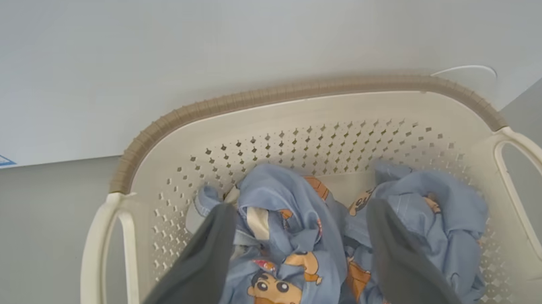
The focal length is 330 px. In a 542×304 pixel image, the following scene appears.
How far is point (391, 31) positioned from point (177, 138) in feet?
0.533

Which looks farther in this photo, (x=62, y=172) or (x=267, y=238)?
(x=62, y=172)

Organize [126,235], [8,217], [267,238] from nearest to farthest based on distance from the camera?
[126,235]
[267,238]
[8,217]

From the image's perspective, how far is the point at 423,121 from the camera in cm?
27.8

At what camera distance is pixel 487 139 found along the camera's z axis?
0.243m

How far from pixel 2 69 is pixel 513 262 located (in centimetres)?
36.3

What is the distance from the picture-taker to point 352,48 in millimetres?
226

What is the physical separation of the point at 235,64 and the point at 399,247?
6.90 inches

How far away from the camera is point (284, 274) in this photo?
0.758 feet

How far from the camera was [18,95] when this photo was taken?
0.230m

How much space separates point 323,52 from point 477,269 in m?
0.206

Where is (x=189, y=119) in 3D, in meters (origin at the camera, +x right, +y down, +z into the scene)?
(-0.056, -0.022, 0.237)

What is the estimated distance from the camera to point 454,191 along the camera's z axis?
9.60 inches

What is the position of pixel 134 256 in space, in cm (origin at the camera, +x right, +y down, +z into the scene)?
(-8.1, 6.3, 20.8)

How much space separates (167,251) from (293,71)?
0.159 metres

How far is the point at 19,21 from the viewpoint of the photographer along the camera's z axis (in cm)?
17.6

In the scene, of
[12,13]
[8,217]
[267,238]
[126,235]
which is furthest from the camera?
[8,217]

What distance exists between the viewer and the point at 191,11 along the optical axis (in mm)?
184

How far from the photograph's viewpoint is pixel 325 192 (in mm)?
309

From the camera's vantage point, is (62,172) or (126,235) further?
(62,172)

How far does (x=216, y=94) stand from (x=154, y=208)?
9.2 centimetres

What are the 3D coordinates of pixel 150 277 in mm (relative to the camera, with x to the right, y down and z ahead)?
(-75, 80, 220)

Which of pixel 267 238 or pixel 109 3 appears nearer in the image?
pixel 109 3
